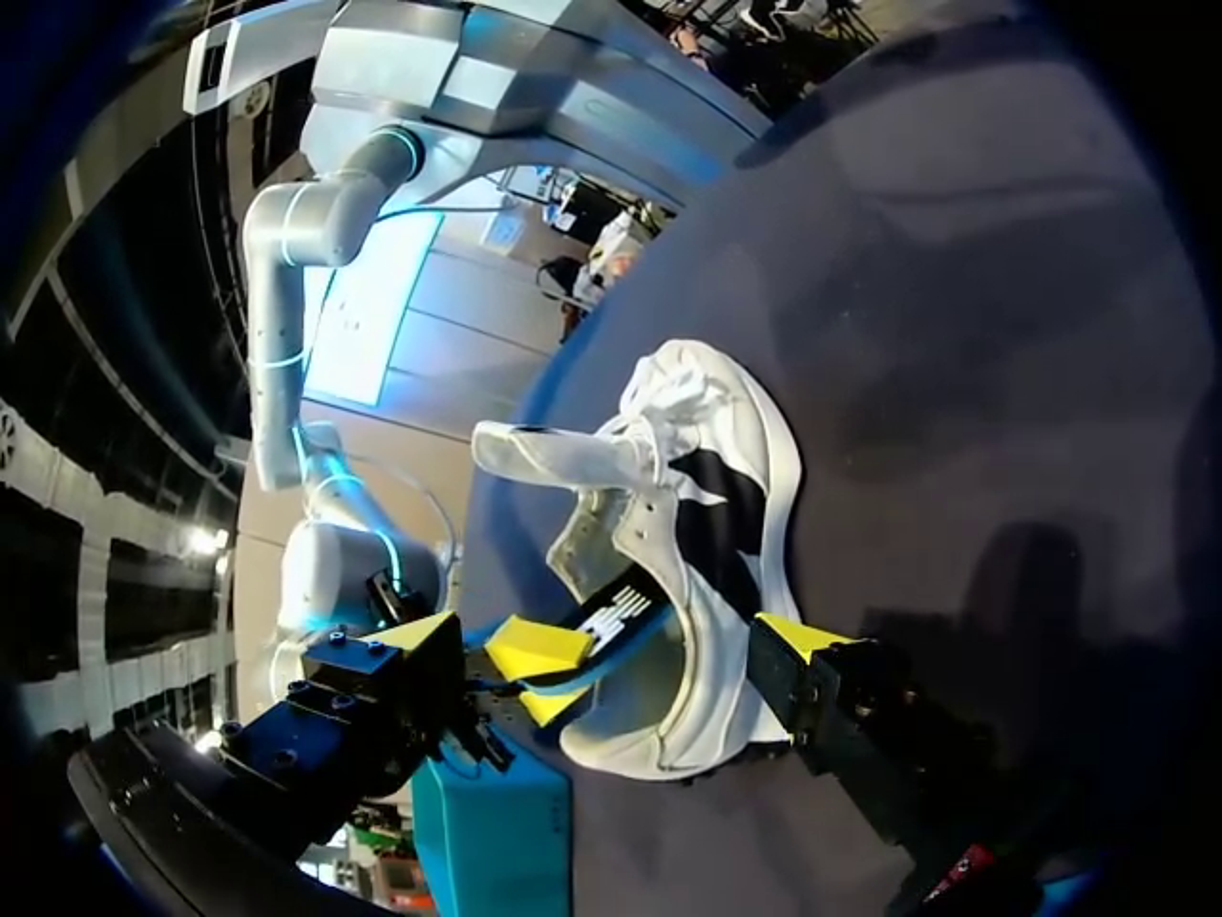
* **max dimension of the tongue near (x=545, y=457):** 8.3 cm.
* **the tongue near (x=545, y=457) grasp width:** 2.5 cm.
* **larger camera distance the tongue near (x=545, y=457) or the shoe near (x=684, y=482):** The shoe.
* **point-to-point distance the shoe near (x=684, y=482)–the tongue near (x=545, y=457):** 7.3 cm.
